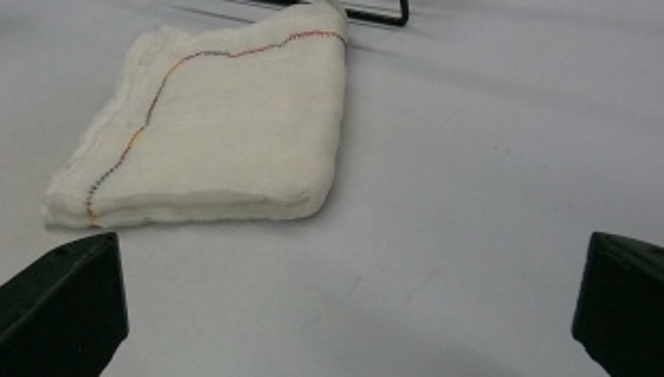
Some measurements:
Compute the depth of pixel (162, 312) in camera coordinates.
Approx. 7 inches
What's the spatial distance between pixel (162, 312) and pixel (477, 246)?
Approx. 5 inches
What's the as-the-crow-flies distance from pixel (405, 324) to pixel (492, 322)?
Approx. 1 inch
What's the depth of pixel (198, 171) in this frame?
Approx. 7 inches
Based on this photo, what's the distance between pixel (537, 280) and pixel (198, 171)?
Approx. 5 inches
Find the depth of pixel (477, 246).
Approx. 6 inches
